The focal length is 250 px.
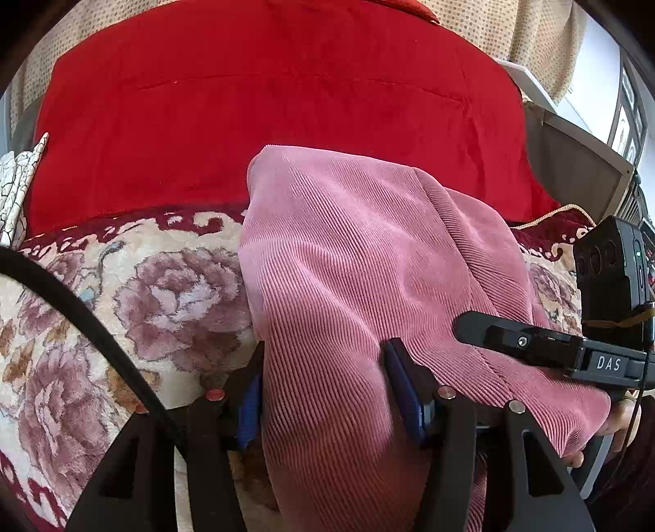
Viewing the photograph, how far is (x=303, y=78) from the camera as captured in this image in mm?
335

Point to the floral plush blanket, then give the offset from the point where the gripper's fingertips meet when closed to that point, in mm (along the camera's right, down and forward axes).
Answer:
(135,295), offset (-169, -23, 46)

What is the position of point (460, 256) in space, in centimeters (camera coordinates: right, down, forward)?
(8.4, -1.6, 14.1)

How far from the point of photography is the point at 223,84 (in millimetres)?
305

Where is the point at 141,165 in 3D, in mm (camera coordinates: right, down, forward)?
(-302, -189, 295)

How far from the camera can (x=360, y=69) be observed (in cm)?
34.7

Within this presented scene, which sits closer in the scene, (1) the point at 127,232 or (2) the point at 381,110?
(1) the point at 127,232

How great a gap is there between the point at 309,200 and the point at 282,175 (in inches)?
1.32

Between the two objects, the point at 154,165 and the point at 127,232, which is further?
the point at 154,165

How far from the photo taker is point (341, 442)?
0.246ft

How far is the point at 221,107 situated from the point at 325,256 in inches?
14.88

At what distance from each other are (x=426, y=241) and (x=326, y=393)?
0.354 feet

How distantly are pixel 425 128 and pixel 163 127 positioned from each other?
0.476m

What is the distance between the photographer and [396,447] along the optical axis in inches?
2.92

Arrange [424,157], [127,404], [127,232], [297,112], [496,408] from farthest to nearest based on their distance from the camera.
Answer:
[424,157], [297,112], [127,232], [127,404], [496,408]

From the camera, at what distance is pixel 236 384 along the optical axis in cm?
8.3

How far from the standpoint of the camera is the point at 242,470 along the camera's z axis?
0.114 m

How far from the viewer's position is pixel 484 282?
132mm

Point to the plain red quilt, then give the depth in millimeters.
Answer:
[287, 107], 344 millimeters
